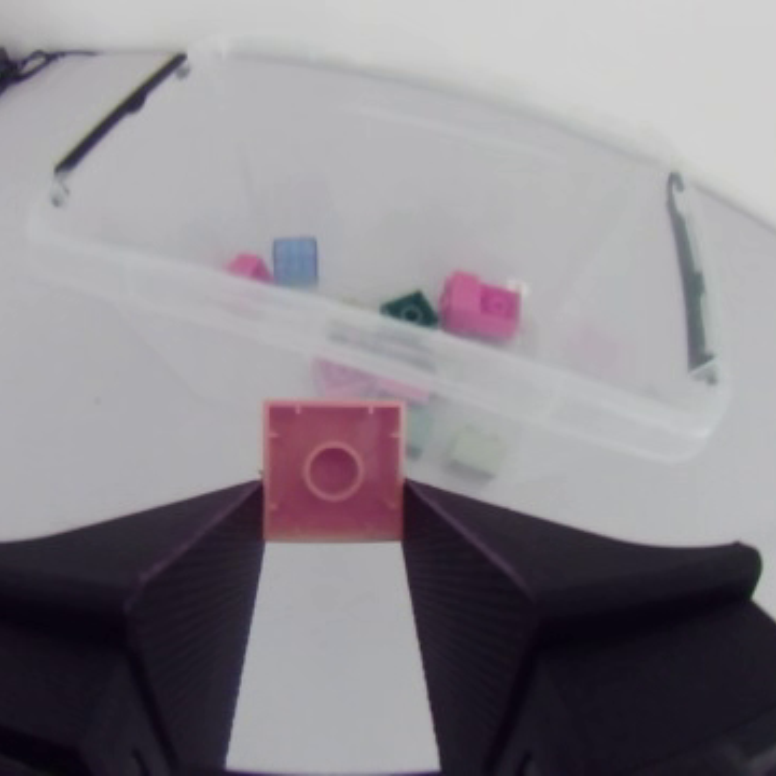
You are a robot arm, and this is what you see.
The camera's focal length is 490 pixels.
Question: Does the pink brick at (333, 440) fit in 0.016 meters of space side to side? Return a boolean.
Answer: False

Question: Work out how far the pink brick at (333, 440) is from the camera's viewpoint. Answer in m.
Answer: Close to 0.103 meters.

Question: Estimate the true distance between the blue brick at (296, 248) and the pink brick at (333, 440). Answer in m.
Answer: That's roughly 0.256 meters.

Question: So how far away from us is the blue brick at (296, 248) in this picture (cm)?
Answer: Close to 33.8 centimeters.

